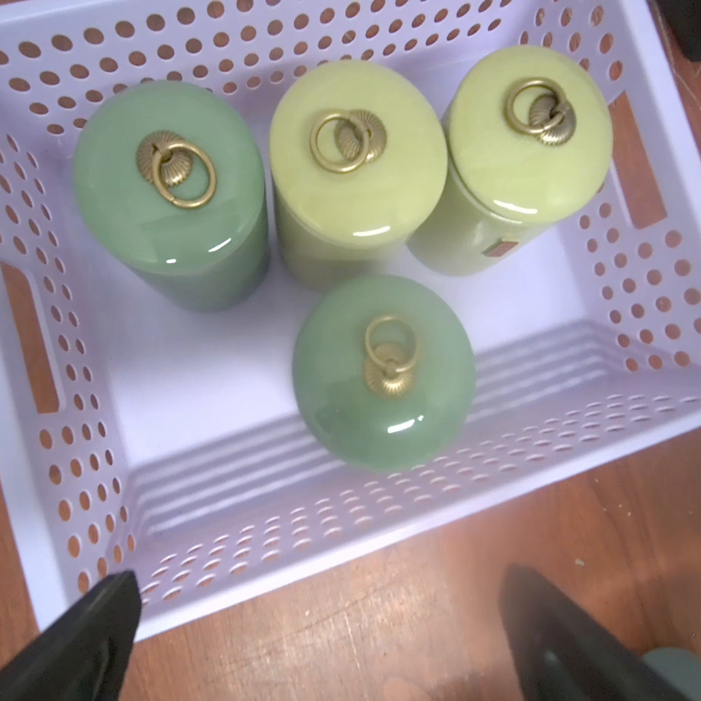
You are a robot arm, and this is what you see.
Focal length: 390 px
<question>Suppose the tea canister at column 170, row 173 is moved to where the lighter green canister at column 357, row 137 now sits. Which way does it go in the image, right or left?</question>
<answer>right</answer>
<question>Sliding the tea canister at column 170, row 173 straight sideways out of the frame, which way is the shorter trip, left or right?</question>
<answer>left</answer>
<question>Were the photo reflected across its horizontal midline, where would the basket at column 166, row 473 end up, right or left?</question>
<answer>left</answer>
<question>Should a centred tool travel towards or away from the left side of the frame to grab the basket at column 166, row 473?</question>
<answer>towards</answer>
